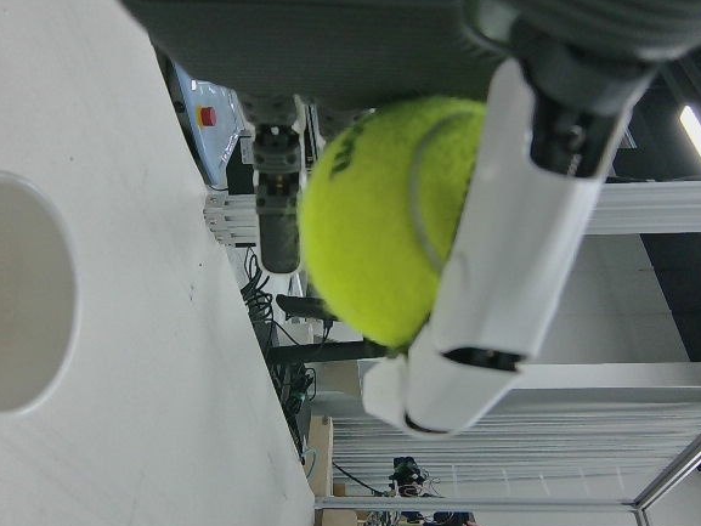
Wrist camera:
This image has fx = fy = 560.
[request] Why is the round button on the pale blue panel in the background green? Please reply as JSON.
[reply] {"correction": "The button isn't green; it is red."}
[request] how far between point [157, 107] and point [175, 214]
(in cm) A rough figure will do. Number only.
[reply] 12
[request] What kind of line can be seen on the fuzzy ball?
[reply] A pale, curved seam
[request] Is point [202, 343] less than 47 cm from the camera? Return a boolean.
[reply] false
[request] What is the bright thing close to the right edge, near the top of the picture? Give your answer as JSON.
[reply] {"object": "overhead light"}
[request] Distance of point [20, 218] relative to the ball at [393, 222]? (in cm) A rough figure will do. Number only.
[reply] 20
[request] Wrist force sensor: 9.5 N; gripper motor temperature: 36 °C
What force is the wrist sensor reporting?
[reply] 9.5 N
[request] What is the true 3D distance from point [202, 343] to point [501, 264]? (in cm) A rough figure will do. Number only.
[reply] 67
